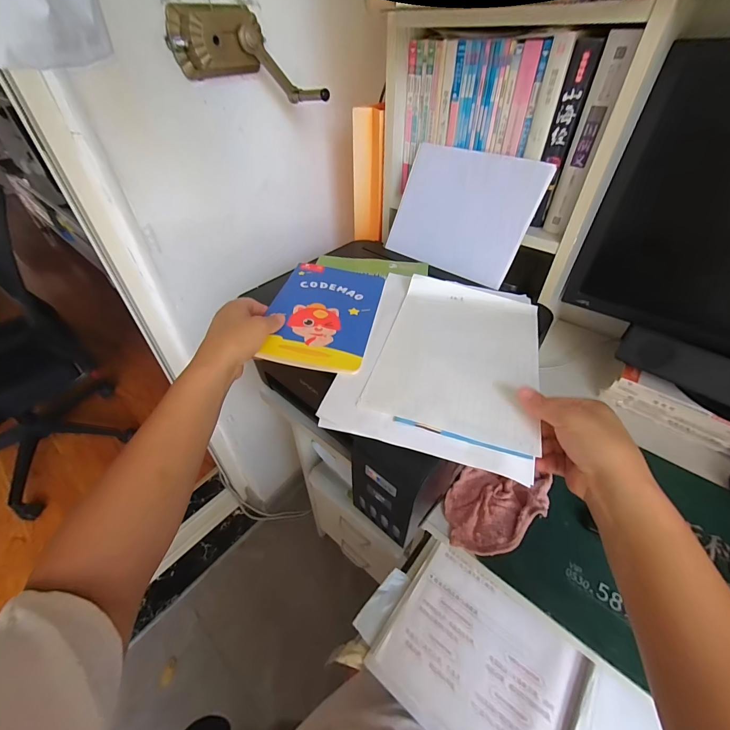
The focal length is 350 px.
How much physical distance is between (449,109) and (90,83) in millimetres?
476

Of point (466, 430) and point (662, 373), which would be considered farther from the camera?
point (662, 373)

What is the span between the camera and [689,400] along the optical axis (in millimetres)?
541

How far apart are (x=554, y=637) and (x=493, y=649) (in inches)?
3.14

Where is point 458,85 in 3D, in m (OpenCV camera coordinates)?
(0.134, -0.404, 0.504)

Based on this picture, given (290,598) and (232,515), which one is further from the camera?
(232,515)

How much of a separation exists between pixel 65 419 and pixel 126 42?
148.3 cm

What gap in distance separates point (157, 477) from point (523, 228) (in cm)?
54.0

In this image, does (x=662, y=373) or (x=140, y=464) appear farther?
(x=662, y=373)

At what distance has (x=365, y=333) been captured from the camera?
43.9 centimetres

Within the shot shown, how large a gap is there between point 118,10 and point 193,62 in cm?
9.0

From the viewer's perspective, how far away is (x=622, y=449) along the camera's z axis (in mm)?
279

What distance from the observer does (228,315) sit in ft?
1.264

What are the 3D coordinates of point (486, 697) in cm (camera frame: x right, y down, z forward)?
(14.7, 40.6, 42.7)

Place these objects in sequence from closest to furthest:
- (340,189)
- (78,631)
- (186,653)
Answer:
(78,631)
(340,189)
(186,653)

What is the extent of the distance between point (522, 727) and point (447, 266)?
0.613 metres

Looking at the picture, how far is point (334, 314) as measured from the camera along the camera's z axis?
463mm

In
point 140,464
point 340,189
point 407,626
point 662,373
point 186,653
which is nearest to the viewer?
point 140,464

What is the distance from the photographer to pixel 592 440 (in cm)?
29.1

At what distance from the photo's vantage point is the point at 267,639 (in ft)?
3.078

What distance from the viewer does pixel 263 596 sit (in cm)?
101.3

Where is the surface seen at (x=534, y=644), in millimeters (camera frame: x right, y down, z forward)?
(222, 367, 461)

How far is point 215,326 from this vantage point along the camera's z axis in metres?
0.380
